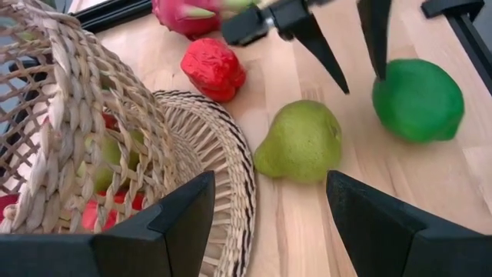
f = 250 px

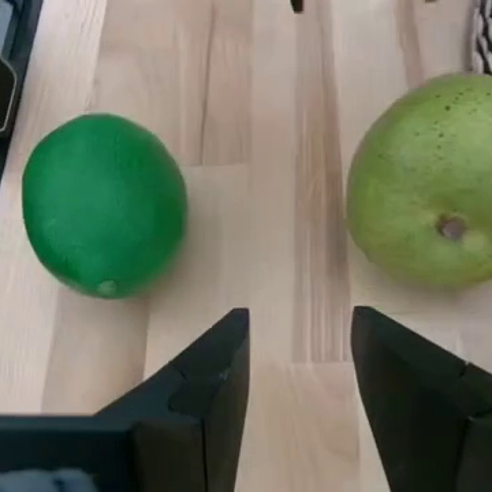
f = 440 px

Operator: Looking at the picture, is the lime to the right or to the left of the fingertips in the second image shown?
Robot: left
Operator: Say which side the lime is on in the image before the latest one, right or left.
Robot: right
